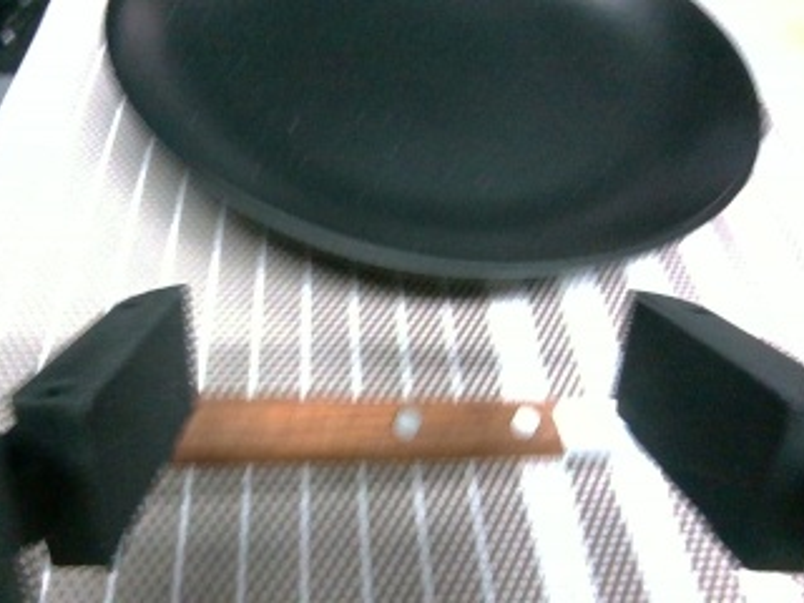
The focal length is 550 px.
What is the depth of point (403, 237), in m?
0.139
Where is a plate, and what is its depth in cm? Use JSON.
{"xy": [425, 126], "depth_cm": 18.3}
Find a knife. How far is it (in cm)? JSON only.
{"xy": [375, 430], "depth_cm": 11.8}
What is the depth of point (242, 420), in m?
0.116
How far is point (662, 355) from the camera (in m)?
0.084
